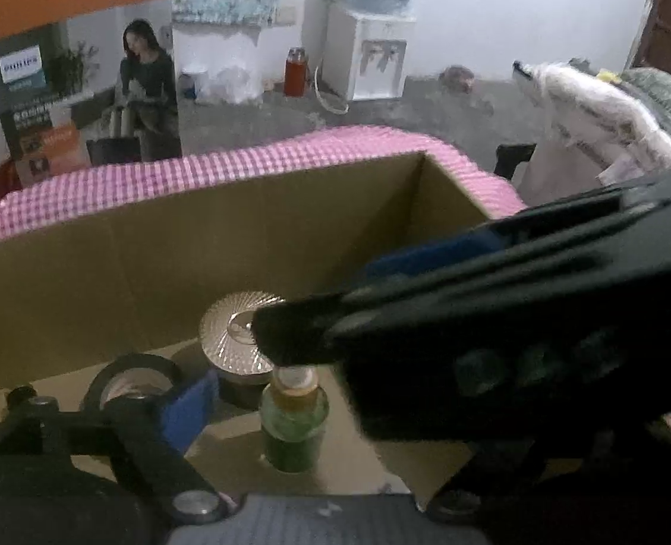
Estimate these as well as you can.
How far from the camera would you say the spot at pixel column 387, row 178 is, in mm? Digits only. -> 265
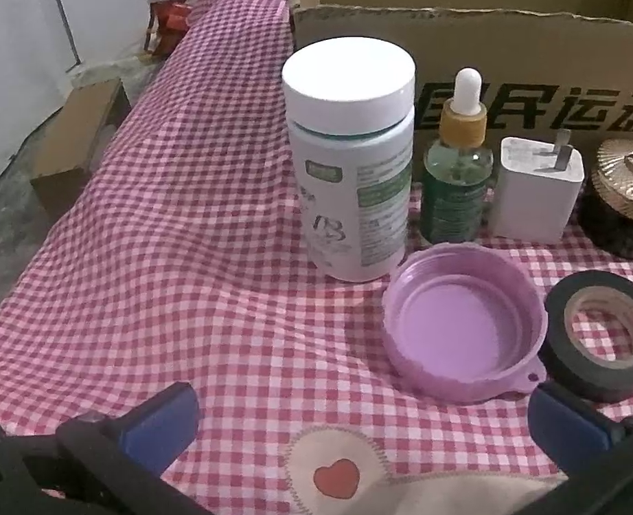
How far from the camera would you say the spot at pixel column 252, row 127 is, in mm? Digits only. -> 332
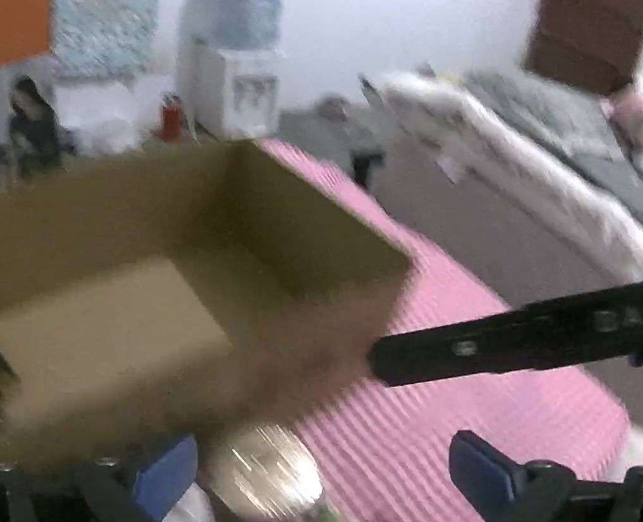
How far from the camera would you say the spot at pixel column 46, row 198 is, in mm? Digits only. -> 325
